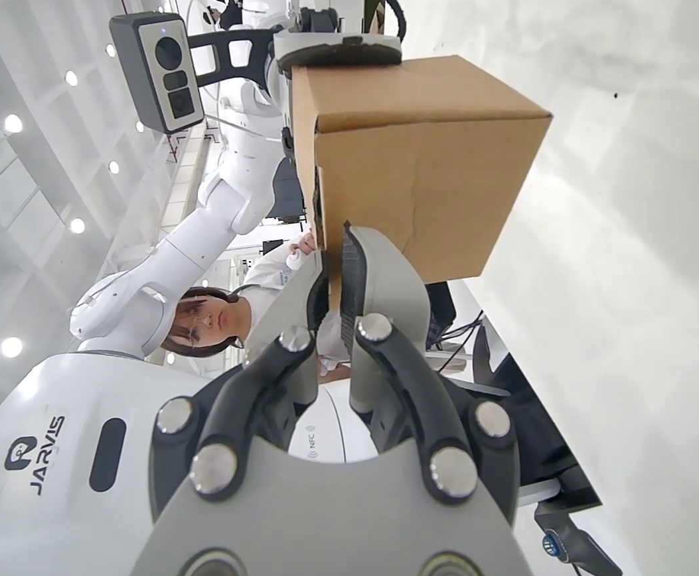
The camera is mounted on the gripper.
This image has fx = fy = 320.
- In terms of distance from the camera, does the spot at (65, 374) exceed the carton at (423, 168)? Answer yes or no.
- Yes
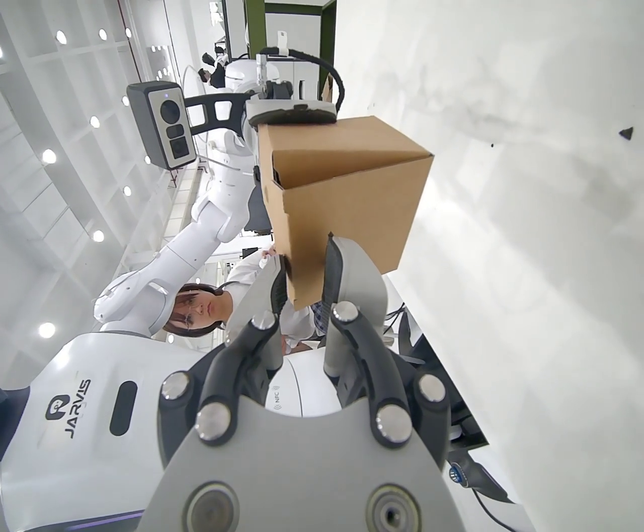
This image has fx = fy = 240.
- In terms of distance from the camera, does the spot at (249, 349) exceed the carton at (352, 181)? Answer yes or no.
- No
